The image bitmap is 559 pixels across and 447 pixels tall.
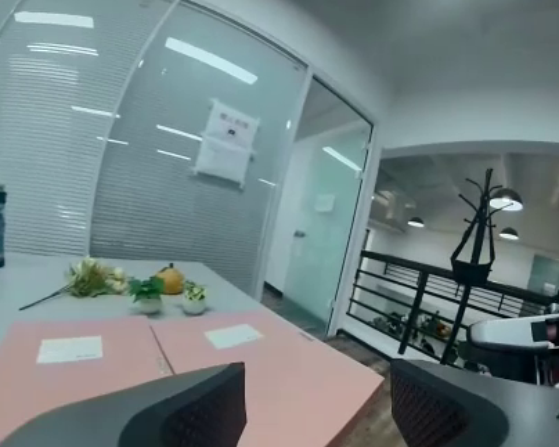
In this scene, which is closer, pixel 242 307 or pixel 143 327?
pixel 143 327

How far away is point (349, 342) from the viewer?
1822mm

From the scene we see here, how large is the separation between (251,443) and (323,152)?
2.487 meters

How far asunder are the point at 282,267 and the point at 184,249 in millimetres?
1840

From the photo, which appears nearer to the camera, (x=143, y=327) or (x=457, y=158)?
(x=143, y=327)

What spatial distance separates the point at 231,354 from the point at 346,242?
1.906 m

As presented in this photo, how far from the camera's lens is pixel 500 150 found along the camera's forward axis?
1147 millimetres

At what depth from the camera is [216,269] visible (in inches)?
55.00

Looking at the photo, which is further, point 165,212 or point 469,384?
point 165,212

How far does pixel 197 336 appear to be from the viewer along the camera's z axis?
305mm

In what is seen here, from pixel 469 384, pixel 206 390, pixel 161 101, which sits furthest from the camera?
pixel 161 101

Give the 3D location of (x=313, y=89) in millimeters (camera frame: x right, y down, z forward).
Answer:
(261, -1224, 1765)

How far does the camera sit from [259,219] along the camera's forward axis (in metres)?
1.529

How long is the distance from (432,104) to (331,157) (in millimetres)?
1204

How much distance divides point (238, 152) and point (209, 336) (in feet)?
4.155

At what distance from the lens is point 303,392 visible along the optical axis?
206 mm

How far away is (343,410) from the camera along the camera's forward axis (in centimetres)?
17.5

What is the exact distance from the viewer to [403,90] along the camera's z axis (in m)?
1.972

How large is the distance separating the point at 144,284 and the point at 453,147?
2.292 m

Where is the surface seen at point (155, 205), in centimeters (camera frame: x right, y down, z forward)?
(-72.2, -12.0, 118.7)

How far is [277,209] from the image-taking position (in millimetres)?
1567

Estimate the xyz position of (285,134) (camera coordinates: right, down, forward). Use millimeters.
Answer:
(33, -667, 1559)

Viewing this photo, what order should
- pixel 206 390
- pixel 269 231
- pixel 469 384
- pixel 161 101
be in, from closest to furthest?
pixel 469 384
pixel 206 390
pixel 161 101
pixel 269 231
